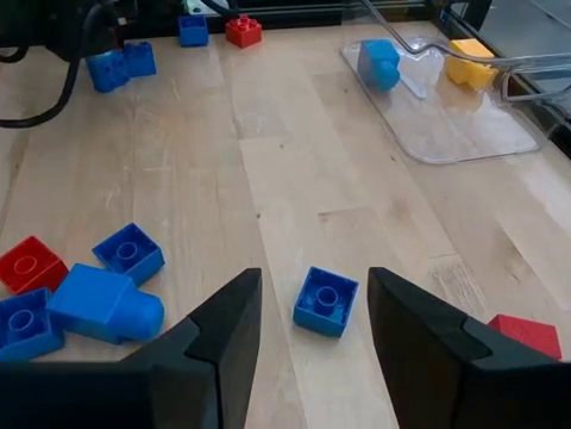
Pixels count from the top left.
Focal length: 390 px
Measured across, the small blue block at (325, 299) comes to 3.3 cm.
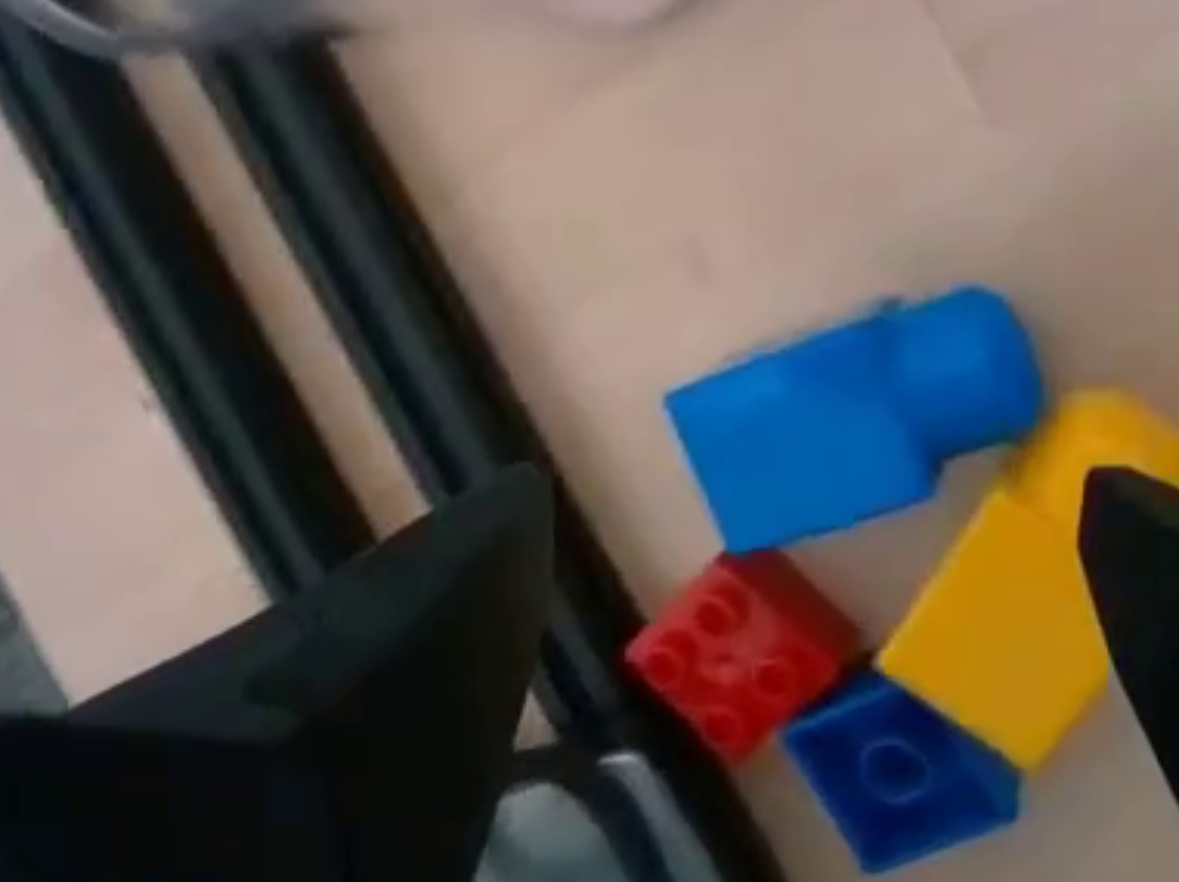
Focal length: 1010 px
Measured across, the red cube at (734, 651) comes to 3.6 cm.
